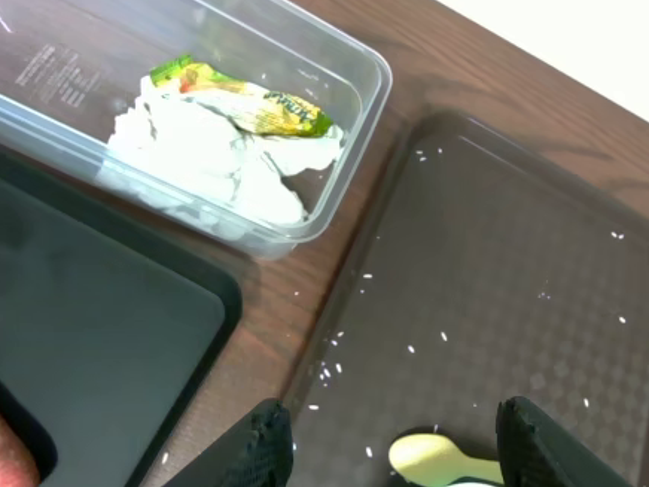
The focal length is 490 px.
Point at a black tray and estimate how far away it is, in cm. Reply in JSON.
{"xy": [500, 301], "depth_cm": 38.3}
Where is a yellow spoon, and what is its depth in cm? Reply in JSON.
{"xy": [427, 459], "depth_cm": 33.1}
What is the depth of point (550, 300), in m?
0.40
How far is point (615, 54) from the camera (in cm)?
43.9
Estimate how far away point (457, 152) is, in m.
0.41
